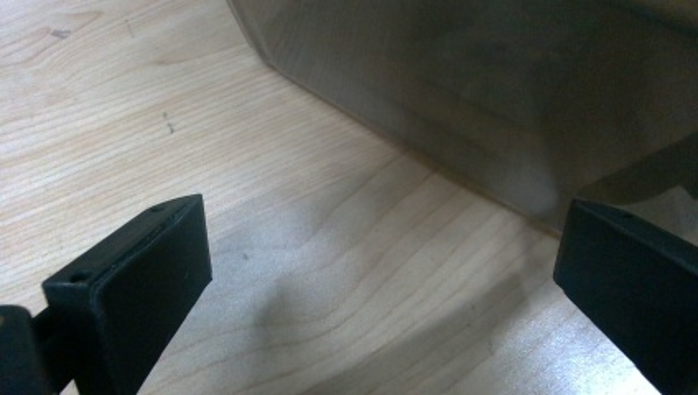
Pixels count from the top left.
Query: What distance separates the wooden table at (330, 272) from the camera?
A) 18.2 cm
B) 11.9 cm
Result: B
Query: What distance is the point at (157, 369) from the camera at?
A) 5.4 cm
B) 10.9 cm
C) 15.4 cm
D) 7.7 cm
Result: B
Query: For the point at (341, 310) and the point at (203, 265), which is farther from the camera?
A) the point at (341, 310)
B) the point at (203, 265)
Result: A
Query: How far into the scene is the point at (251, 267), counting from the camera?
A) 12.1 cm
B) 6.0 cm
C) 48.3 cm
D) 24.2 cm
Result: A
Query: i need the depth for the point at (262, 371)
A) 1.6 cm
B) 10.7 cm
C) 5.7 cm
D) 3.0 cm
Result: B
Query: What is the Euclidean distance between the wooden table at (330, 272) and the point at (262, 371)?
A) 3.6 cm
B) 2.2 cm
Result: A
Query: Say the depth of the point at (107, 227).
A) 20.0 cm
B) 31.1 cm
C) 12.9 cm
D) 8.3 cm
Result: C
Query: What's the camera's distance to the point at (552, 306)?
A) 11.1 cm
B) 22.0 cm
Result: A
